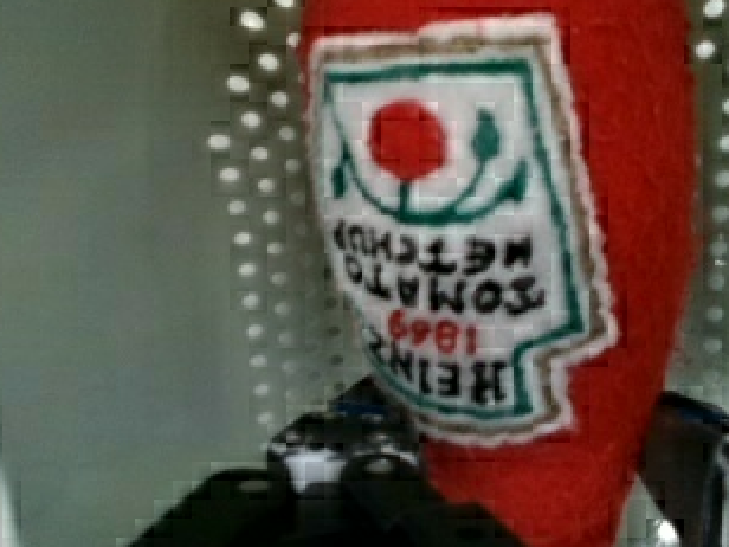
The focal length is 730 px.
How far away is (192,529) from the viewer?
94mm

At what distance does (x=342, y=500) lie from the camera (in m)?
0.107

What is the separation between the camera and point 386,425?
129 mm

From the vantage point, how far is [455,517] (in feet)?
0.290

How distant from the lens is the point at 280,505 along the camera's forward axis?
0.334 ft

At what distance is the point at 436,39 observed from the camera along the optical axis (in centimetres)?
10.5

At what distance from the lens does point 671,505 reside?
0.140 m

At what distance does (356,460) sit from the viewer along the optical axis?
11.3 centimetres
